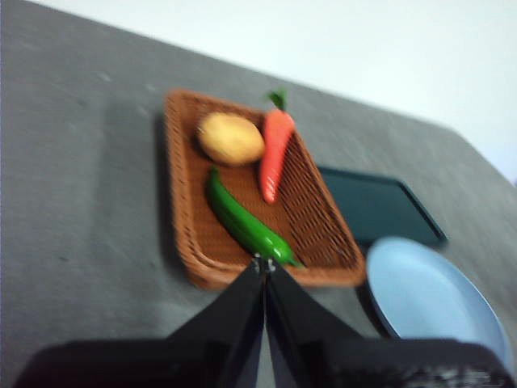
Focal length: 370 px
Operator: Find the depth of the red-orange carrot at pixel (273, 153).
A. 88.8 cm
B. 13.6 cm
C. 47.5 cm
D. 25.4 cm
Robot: C
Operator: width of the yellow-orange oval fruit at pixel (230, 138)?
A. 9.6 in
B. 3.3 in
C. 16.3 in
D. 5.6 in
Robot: B
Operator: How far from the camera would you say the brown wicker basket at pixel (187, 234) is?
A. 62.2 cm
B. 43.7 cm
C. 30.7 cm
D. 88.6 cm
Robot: C
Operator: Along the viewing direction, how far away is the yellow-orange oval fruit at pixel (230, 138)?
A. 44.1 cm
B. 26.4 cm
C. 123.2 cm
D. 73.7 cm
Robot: A
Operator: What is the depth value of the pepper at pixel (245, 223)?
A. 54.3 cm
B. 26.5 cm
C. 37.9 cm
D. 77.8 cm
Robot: C
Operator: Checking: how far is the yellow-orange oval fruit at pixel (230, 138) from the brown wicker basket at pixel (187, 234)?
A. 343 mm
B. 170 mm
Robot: B
